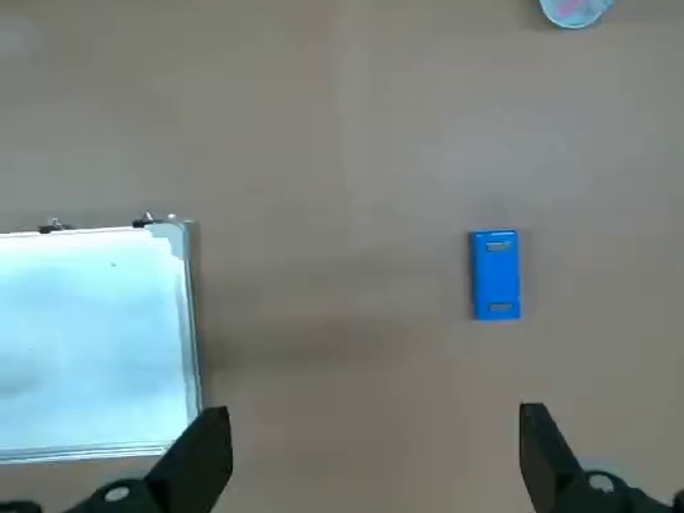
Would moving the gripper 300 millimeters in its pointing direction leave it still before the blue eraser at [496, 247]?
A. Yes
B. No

A.

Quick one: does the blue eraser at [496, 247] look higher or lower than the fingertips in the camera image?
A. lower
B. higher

B.

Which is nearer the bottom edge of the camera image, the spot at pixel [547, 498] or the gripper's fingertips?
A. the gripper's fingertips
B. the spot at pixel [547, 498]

B.

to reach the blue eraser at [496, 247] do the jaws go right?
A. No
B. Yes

B.

